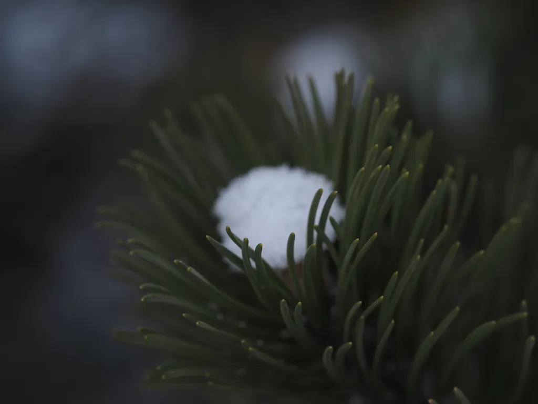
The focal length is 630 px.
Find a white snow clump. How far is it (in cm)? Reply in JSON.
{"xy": [273, 210], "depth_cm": 11.8}
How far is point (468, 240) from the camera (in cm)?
15.3
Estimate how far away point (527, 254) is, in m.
0.140
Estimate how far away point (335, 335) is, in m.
0.125
